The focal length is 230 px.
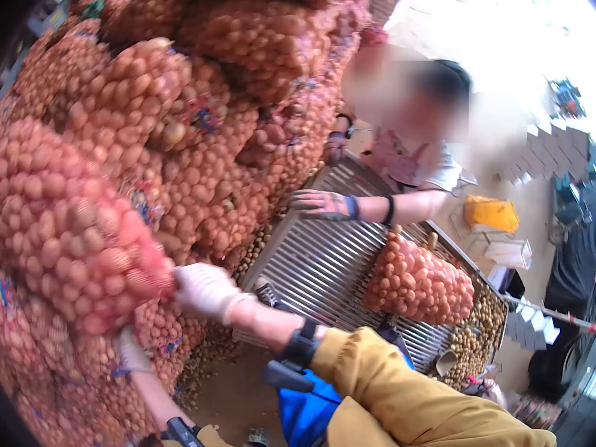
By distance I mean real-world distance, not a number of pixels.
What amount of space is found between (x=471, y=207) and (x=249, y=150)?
6.984 ft

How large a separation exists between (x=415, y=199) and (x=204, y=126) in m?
0.646

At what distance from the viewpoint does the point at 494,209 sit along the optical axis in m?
1.473

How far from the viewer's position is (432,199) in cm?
56.7

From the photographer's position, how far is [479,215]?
173.6cm

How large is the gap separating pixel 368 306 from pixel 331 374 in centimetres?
90.3

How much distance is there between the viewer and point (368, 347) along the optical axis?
0.246m

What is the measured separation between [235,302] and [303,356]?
0.355ft

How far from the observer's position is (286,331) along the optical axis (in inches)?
10.24

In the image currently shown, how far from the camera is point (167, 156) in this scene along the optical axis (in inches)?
25.41

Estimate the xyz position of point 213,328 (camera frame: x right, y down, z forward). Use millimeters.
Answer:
(-759, 926, 1788)

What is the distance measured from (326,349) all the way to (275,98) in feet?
2.637

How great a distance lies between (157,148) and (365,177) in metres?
0.944

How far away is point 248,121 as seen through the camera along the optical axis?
788mm

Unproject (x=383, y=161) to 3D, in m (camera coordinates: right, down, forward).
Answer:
(0.358, -0.263, 0.895)

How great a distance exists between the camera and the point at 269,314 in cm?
27.7

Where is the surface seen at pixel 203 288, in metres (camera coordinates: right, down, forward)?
(-0.128, 0.087, 0.282)

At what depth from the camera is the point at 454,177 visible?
2.010 ft
